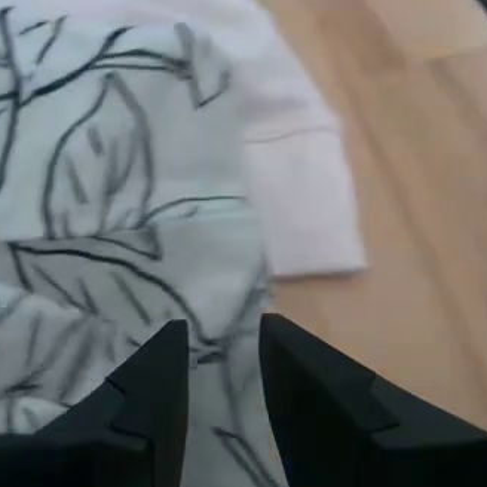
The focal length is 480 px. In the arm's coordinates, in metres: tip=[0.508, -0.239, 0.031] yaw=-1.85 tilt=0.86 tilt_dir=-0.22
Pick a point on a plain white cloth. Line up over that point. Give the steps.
Plain white cloth: at (293, 210)
Spot straight below the gripper: (221, 355)
Offset right in the picture ~ 0.022 m
Offset up in the picture ~ 0.044 m
Picture right, in the arm's axes = (cos(yaw), sin(yaw)) = (cos(-1.85), sin(-1.85)) = (-0.276, -0.961)
Picture up, in the arm's axes = (-sin(yaw), cos(yaw)) = (0.961, -0.276)
Move = offset right * picture right + offset up * picture up = 0.022 * (-0.276, -0.961) + 0.044 * (0.961, -0.276) = (0.036, -0.033) m
New position = tip + move = (0.508, -0.239) + (0.036, -0.033) = (0.544, -0.272) m
Distance to move = sqrt(0.036**2 + (-0.033)**2) = 0.049 m
Lined up before the move (within 0.02 m)? 0.049 >= 0.02, so no
